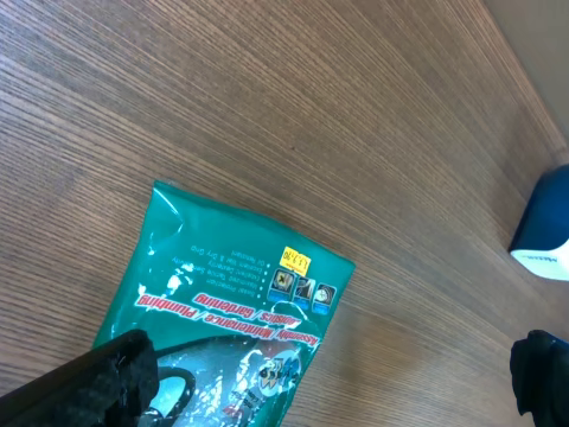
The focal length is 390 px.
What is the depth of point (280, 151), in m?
0.242
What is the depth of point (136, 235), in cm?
20.3
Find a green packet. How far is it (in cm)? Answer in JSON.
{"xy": [232, 288], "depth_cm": 21.9}
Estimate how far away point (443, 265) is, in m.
0.350
